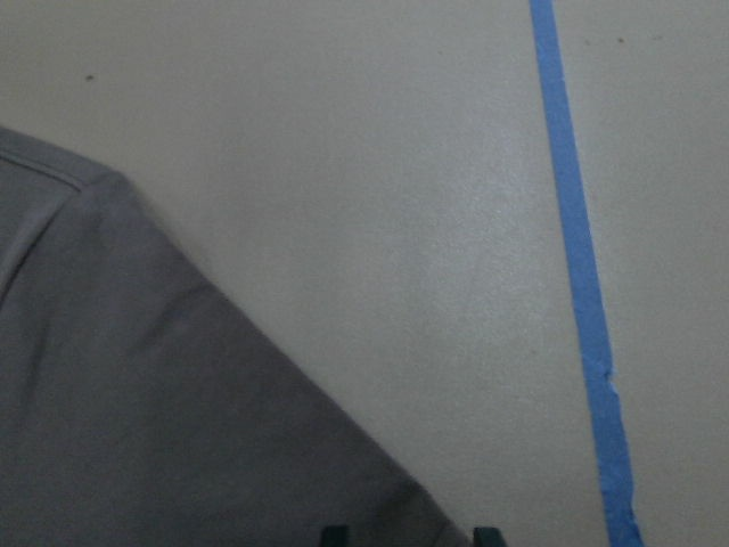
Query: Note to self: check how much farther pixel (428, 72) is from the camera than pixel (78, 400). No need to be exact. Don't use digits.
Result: five centimetres
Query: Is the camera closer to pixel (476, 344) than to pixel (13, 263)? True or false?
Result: true
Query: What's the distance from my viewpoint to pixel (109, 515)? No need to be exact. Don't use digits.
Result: seventeen centimetres
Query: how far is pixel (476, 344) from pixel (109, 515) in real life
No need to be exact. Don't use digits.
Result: thirteen centimetres
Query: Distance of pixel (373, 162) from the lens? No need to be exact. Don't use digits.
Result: twenty-two centimetres
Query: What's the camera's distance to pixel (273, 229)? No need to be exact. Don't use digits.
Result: twenty-one centimetres
